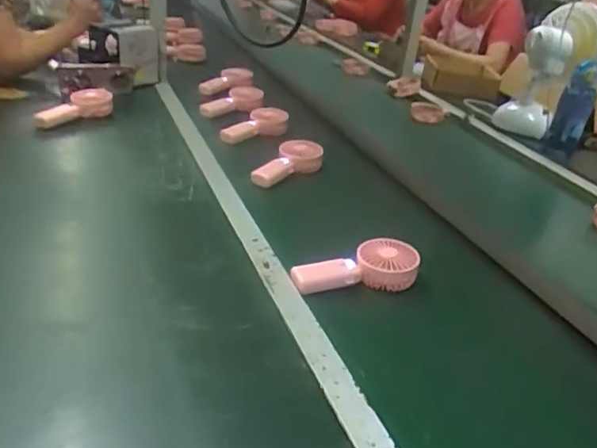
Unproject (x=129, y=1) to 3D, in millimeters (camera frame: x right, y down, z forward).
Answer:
(-682, -896, 2363)

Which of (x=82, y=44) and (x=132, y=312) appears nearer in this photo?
(x=132, y=312)

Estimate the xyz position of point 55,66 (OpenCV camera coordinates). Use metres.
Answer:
(-0.643, -0.418, 1.550)

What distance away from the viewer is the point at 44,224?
0.872 meters

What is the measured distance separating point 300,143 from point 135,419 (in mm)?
694

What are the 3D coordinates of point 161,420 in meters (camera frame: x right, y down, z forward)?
(-0.140, 0.201, 0.601)

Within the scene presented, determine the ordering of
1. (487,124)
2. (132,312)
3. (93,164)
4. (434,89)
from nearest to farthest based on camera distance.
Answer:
(132,312) < (93,164) < (487,124) < (434,89)

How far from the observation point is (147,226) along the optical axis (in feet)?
2.878

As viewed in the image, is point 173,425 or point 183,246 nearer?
point 173,425

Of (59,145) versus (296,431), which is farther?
(59,145)

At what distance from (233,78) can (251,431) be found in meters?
1.133

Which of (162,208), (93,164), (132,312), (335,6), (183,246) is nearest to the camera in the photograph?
(132,312)

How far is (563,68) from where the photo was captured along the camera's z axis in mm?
1426

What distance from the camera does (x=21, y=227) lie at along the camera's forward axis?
2.803 ft

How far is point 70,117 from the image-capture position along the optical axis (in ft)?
4.028

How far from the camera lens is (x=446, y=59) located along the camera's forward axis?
1.853 meters

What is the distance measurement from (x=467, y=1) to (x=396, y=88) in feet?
2.289

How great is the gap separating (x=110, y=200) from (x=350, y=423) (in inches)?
23.28

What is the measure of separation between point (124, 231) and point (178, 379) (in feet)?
1.027

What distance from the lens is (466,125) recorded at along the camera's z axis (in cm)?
143.2

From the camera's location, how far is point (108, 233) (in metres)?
0.874

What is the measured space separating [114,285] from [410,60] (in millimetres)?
1442

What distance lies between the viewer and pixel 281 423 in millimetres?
600
